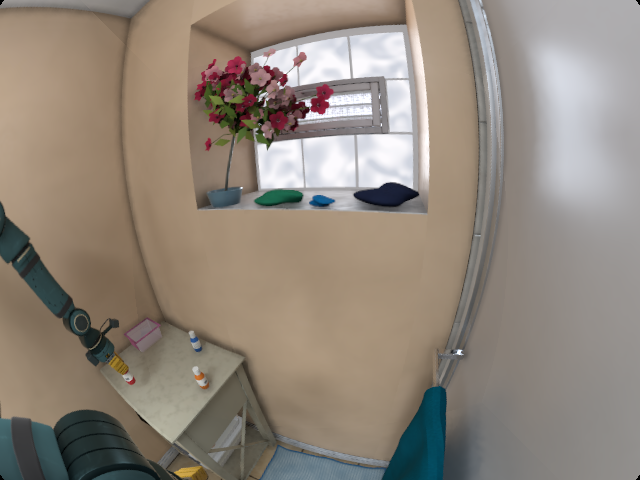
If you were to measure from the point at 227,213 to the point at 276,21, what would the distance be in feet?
1.95

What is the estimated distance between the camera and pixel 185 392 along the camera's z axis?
0.54 meters

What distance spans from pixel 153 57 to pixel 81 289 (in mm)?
822

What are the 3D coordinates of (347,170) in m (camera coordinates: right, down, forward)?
(0.086, -0.219, 0.728)

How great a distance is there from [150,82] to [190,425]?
3.476 ft

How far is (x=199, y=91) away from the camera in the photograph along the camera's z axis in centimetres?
49.7

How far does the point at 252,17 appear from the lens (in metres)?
0.45

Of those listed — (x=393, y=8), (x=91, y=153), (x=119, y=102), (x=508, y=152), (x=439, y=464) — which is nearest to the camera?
(x=439, y=464)

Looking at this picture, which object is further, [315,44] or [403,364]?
[315,44]

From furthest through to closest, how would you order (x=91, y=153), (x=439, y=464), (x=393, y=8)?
(x=91, y=153)
(x=393, y=8)
(x=439, y=464)

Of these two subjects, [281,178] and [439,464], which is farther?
[281,178]

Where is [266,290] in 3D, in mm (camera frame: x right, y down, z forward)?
(-138, 130, 597)

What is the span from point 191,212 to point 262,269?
0.876 ft

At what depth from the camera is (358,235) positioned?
18.30 inches

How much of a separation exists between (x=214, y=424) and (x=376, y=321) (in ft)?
2.09

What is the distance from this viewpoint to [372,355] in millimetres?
556

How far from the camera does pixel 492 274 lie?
12.96 inches

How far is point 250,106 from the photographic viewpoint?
47.9 cm

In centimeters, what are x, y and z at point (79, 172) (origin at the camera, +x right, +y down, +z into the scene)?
(-81.8, -23.0, 49.4)

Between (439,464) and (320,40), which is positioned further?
(320,40)

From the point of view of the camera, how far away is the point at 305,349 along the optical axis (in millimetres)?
627

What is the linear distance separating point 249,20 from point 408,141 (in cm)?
60.2

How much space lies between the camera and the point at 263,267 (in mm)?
574
